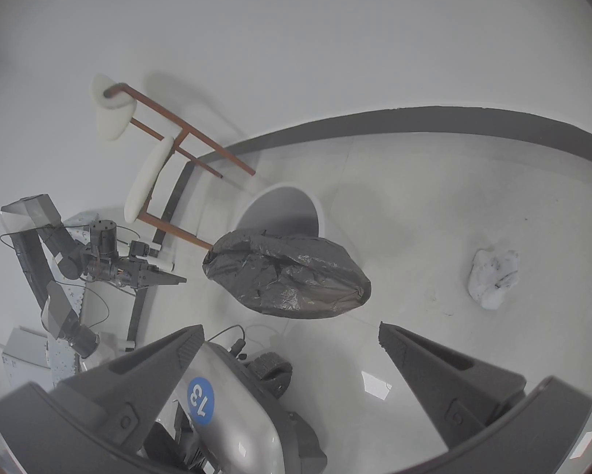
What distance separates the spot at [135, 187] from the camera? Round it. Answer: 57 cm
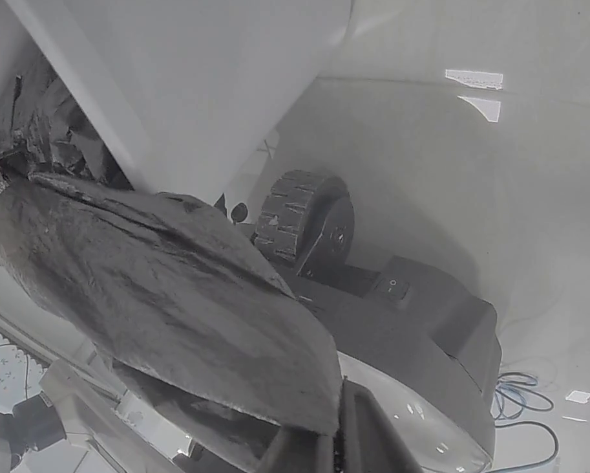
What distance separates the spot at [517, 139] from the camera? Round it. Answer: 24 cm
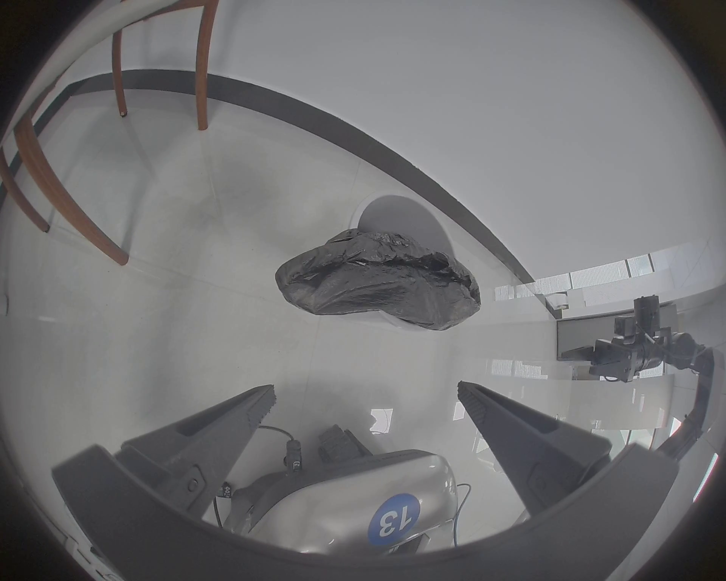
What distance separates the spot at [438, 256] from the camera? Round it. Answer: 27 cm
